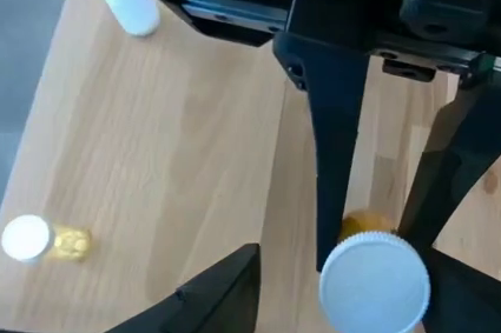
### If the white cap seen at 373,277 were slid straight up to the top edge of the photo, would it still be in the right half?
Yes

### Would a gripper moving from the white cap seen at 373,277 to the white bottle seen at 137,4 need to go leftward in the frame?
Yes

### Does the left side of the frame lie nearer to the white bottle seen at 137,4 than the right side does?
Yes

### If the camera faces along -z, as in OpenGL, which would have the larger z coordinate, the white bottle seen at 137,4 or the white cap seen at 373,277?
The white cap

